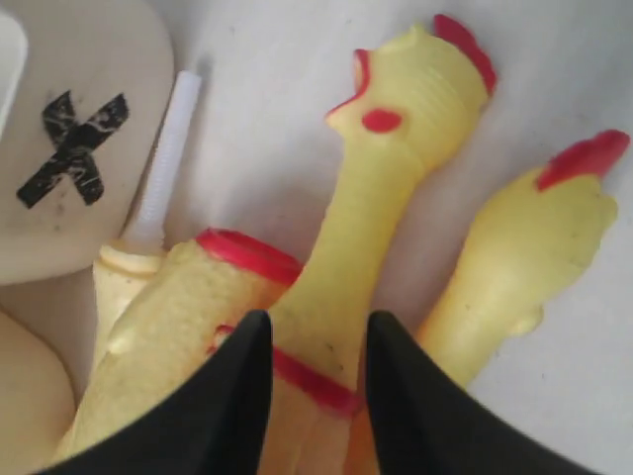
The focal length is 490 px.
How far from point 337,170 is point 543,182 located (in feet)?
0.335

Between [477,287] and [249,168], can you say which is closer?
[477,287]

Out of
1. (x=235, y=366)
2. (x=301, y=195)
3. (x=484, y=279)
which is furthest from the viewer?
(x=301, y=195)

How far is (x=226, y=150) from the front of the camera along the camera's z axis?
10.09 inches

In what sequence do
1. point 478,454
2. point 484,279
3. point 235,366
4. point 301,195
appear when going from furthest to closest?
1. point 301,195
2. point 484,279
3. point 235,366
4. point 478,454

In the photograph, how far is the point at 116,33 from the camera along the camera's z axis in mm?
221

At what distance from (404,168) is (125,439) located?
135mm

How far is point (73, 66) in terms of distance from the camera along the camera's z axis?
0.203m

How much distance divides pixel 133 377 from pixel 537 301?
14.4 centimetres

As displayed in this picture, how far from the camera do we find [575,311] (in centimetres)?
19.2

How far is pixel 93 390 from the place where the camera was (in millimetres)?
187

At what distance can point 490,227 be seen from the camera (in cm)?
16.0

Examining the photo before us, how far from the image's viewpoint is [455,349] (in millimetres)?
168

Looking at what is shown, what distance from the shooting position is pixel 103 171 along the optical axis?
0.239 metres

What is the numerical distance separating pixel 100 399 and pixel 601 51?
23.4 cm

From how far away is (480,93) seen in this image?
0.190 meters

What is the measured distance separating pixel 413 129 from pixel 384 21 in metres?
0.077

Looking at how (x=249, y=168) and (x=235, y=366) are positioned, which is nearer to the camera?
(x=235, y=366)

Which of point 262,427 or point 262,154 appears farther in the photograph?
point 262,154

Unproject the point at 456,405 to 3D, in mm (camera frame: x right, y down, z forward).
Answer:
(22, 30, 77)

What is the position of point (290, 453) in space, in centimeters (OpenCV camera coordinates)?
(-0.7, 6.3, 13.0)

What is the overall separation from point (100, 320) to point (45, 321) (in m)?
0.077

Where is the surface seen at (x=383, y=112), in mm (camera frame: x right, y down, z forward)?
(25, -38, 180)
